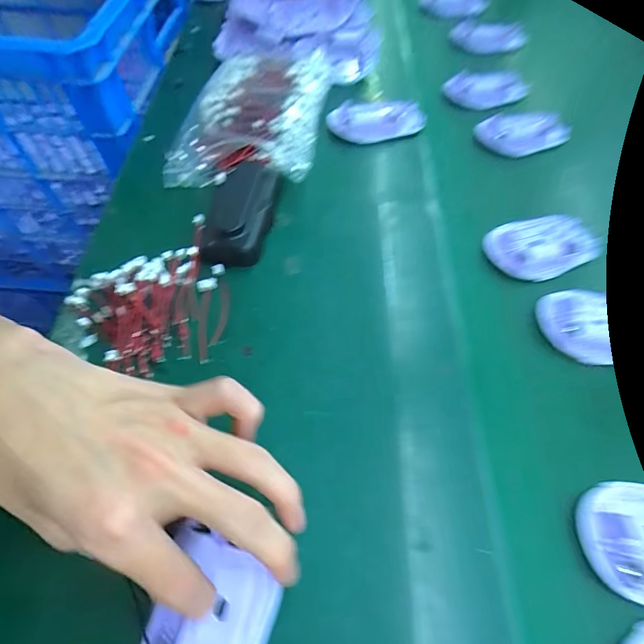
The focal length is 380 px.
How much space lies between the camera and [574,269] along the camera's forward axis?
12.62 inches

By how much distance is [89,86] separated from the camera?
0.38 meters

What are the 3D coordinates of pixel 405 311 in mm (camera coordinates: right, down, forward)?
(65, -8, 298)

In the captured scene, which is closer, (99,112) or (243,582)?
(243,582)

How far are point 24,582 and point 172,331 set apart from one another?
162 mm

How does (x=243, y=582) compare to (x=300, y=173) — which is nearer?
(x=243, y=582)

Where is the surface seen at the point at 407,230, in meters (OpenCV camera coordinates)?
(0.073, -0.078, 0.328)

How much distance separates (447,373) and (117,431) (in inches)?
8.93

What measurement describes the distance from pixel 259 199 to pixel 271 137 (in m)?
0.07

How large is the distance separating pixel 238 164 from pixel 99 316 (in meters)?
0.18

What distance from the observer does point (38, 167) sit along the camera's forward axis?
18.42 inches

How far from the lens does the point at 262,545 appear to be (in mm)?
166

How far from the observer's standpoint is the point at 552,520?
0.811 ft

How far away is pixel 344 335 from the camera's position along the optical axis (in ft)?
0.98

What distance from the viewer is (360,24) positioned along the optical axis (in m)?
0.43

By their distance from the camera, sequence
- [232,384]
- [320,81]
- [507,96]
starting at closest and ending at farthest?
[232,384] → [320,81] → [507,96]

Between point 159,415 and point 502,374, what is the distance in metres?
0.24

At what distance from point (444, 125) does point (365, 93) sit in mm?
101

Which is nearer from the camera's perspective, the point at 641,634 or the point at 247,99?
the point at 641,634

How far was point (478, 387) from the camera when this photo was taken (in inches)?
11.51

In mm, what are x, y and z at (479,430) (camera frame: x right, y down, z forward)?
(117, 80, 285)

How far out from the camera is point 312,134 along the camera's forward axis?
357 millimetres

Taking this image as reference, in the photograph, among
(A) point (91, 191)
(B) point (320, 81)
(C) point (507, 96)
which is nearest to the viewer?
(B) point (320, 81)
